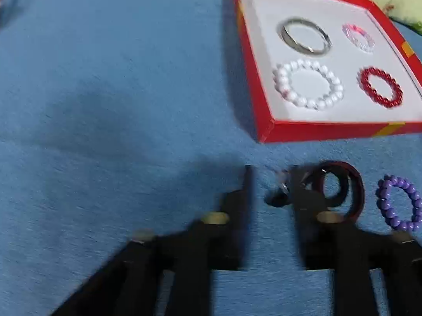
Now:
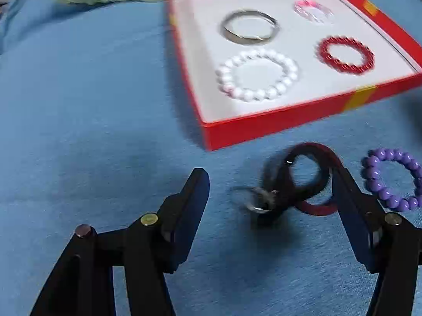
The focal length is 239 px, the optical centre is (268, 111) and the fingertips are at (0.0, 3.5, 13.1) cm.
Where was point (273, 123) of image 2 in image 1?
[320, 133]
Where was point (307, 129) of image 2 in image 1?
[343, 144]
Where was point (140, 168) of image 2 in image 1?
[189, 144]
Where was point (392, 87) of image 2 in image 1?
[414, 127]
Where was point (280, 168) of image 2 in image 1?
[314, 174]
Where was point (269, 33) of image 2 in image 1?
[321, 48]
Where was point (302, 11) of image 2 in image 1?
[350, 34]
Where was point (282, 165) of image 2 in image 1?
[316, 172]
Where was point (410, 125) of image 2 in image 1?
[420, 162]
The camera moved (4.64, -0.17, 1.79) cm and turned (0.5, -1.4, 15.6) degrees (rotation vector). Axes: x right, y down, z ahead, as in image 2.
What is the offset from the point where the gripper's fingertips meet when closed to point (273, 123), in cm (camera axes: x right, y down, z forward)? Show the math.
Match in image 1: (320, 133)
Lens distortion: small
Corrected for the turn = (320, 133) rotated by (-0.5, 1.4, -15.6) degrees = (330, 120)
Parallax in x = 330 − 273 = 57 px
Pixels from centre = 330 − 268 = 62 px
Depth = (focal length × move right − pixels from centre × move ahead) / parallax = (239 × 4.64 − 62 × 1.79) / 57 = (1108.96 − 110.98) / 57 = 997.98 / 57 = 17.5 cm
Right of the camera = (x − centre x) × depth / focal length = (273 − 268) × 17.5 / 239 = 0.4 cm
Down from the camera = (y − centre y) × depth / focal length = (123 − 111) × 17.5 / 239 = 0.9 cm
Offset = (right, down, depth) − fingertips = (0.4, 0.9, 17.5) − (0.0, 3.5, 13.1) = (0.4, -2.6, 4.4) cm
Would the fingertips close on that exact spot? no
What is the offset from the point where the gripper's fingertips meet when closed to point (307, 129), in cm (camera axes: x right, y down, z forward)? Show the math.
Match in image 1: (343, 144)
Lens distortion: small
Corrected for the turn = (343, 144) rotated by (-0.5, 1.4, -15.6) degrees = (356, 124)
Parallax in x = 356 − 307 = 49 px
Pixels from centre = 356 − 268 = 88 px
Depth = (focal length × move right − pixels from centre × move ahead) / parallax = (239 × 4.64 − 88 × 1.79) / 49 = (1108.96 − 157.52) / 49 = 951.44 / 49 = 19.4 cm
Right of the camera = (x − centre x) × depth / focal length = (307 − 268) × 19.4 / 239 = 3.2 cm
Down from the camera = (y − centre y) × depth / focal length = (129 − 111) × 19.4 / 239 = 1.5 cm
Offset = (right, down, depth) − fingertips = (3.2, 1.5, 19.4) − (0.0, 3.5, 13.1) = (3.2, -2.0, 6.3) cm
Would the fingertips close on that exact spot? no
